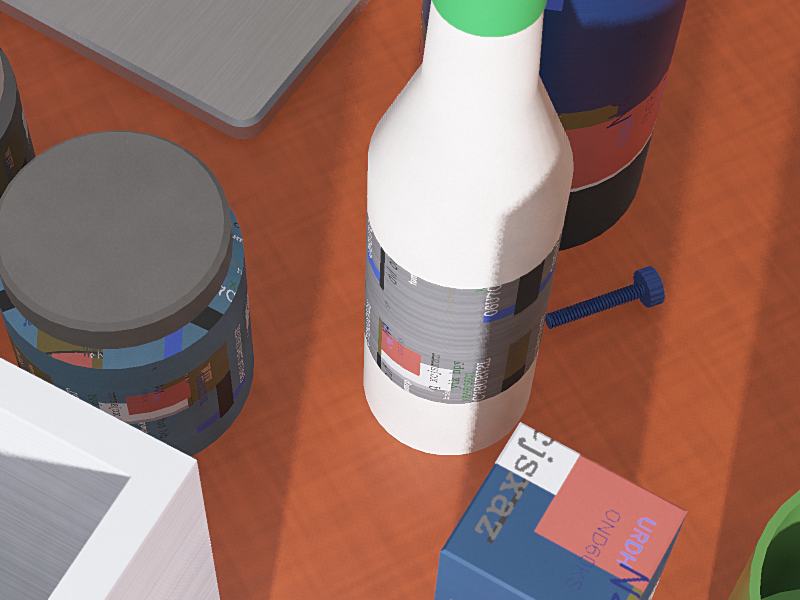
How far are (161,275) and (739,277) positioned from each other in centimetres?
23.3

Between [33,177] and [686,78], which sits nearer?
[33,177]

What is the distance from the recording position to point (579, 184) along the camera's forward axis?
63.4cm

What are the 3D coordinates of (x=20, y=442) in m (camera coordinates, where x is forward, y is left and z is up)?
(0.402, 0.085, -0.032)

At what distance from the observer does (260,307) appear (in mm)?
656

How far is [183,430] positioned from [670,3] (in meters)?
0.21

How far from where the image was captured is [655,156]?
0.69 meters

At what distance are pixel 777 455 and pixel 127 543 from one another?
32.0cm

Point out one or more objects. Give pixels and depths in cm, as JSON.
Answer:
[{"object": "bolt", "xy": [640, 289], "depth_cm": 65.3}]

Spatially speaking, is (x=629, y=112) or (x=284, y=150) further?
(x=284, y=150)

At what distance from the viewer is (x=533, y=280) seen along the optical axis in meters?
0.54

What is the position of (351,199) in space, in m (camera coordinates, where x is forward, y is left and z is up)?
(0.680, 0.018, 0.038)

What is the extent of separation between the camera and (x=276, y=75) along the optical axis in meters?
0.69

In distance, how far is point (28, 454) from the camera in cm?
40.6

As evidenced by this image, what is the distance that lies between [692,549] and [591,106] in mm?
155

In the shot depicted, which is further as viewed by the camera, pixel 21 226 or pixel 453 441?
pixel 453 441

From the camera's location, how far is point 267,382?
2.102 ft

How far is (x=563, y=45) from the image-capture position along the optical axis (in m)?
0.56
